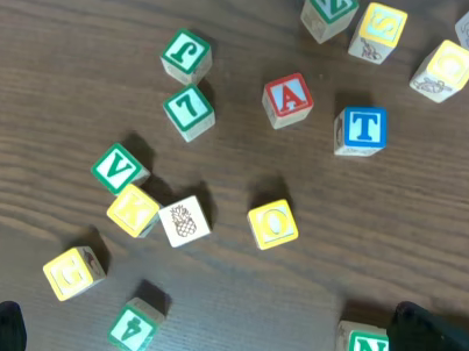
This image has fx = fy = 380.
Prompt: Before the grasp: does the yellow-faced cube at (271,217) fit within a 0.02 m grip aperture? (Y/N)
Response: N

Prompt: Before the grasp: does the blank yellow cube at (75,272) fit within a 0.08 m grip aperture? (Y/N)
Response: Y

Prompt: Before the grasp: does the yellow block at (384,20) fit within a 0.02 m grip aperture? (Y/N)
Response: N

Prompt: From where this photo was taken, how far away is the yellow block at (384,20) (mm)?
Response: 287 mm

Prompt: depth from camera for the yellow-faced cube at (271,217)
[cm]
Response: 27.6 cm

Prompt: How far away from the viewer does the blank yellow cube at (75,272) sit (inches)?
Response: 11.1 in

